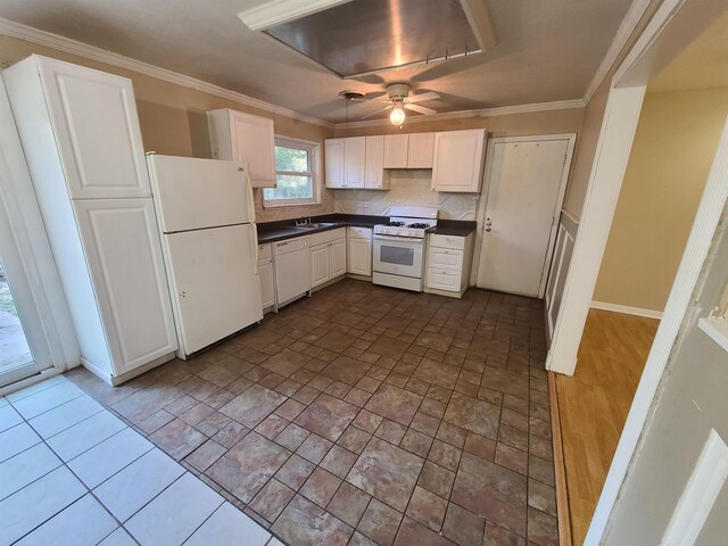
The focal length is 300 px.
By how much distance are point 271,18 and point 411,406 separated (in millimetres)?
2482

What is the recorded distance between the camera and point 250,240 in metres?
2.81

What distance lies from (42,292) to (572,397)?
382 cm

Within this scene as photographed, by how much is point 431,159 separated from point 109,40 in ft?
10.7

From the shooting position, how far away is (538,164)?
11.9 ft

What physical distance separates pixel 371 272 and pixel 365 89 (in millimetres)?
2329

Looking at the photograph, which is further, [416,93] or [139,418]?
[416,93]

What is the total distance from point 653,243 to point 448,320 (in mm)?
2297

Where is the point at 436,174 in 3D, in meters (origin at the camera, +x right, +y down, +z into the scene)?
(0.95, -1.29, 3.94)

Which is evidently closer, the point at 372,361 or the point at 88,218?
the point at 88,218

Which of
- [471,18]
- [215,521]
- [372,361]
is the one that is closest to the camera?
[215,521]

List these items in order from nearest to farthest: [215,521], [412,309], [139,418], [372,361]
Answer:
[215,521]
[139,418]
[372,361]
[412,309]

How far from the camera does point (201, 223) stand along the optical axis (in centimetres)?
239

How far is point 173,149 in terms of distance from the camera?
275 centimetres

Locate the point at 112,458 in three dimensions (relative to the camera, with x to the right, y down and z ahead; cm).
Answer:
(-135, 100, 161)

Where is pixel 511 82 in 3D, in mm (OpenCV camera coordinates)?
(1362, -1762, 2779)

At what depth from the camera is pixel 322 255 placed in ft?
13.1

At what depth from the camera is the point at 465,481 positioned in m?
1.51

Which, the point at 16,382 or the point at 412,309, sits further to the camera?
the point at 412,309

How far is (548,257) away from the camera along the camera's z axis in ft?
12.4

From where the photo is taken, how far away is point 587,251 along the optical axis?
6.92ft

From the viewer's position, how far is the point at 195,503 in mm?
1397

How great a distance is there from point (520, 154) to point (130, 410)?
4.51 m
